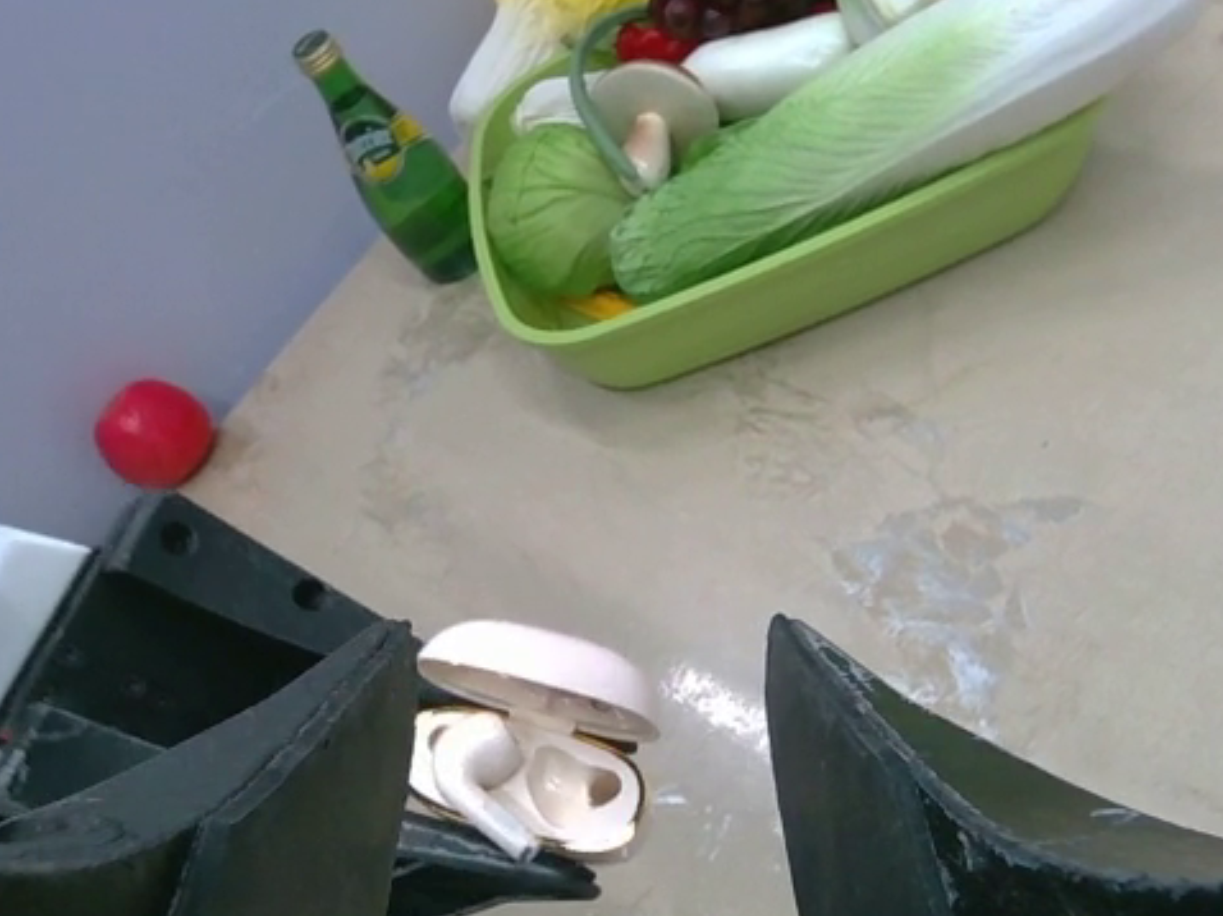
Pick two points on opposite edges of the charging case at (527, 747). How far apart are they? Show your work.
Real span ≈ 3.5 cm
Edge pixels: (512, 809), (556, 633)
Span in the image = √((556 − 512)² + (809 − 633)²) = 181 px
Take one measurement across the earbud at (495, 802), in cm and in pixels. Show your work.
Real span ≈ 2.9 cm
Edge pixels: (456, 724), (523, 859)
Span in the image = √((523 − 456)² + (859 − 724)²) = 151 px
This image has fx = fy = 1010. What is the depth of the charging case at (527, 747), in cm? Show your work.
Distance = focal length × real span ÷ span in the image = 1010 × 3.5 ÷ 181 = 19.5 cm
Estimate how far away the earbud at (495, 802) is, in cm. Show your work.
Distance = focal length × real span ÷ span in the image = 1010 × 2.9 ÷ 151 = 19.4 cm
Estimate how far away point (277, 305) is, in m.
0.797
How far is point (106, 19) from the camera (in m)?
0.643
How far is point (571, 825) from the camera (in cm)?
19.5
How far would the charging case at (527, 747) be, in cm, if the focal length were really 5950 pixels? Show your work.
Distance = focal length × real span ÷ span in the image = 5950 × 3.5 ÷ 181 = 115.1 cm
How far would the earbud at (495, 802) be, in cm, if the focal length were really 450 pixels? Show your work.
Distance = focal length × real span ÷ span in the image = 450 × 2.9 ÷ 151 = 8.6 cm
